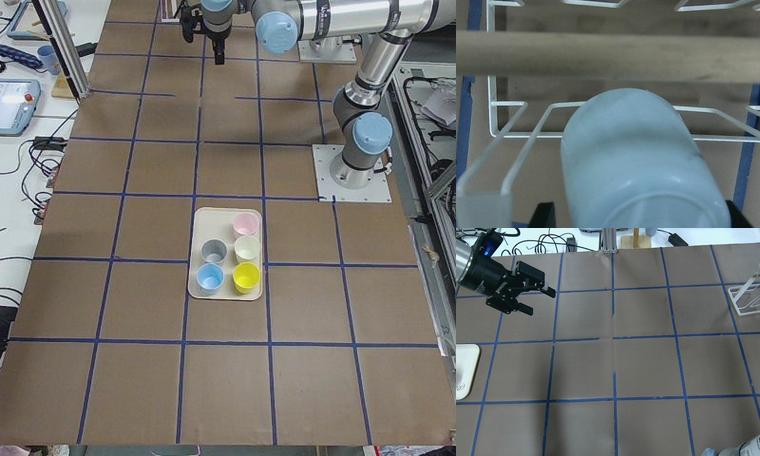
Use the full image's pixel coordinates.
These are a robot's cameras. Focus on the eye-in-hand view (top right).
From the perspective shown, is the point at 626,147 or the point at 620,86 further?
the point at 620,86

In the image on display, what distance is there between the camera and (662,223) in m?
0.112

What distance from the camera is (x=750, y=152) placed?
0.276 metres

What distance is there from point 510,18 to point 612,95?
0.439ft

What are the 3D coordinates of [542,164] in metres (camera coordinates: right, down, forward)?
(-0.055, 0.043, 0.279)

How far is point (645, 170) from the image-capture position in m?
0.113

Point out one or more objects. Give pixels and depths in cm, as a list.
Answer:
- wooden dowel (608, 57): 9.1 cm
- light-blue IKEA cup (643, 174): 11.2 cm

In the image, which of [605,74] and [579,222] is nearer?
[605,74]

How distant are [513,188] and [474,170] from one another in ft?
0.117

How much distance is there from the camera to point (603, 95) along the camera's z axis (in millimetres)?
178

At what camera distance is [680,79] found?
9.4 cm

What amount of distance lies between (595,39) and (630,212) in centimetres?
5.8

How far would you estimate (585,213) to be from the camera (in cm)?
11.7

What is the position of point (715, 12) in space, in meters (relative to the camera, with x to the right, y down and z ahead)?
(0.086, -0.081, 0.257)

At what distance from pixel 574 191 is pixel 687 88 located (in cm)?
16.5

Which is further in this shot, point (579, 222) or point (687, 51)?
point (579, 222)

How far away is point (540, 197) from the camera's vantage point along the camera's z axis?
11.17 inches

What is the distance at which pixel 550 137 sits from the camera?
0.270 m
